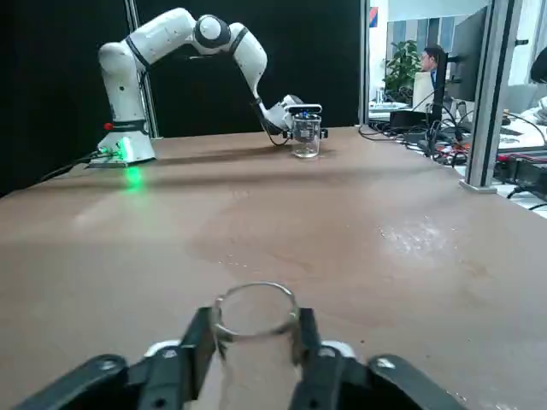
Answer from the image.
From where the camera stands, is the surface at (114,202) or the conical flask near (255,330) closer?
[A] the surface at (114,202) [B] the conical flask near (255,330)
[B] the conical flask near (255,330)
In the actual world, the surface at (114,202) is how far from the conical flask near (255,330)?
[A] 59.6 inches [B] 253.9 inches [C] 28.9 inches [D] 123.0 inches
[C] 28.9 inches
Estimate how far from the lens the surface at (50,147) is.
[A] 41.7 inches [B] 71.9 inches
[A] 41.7 inches
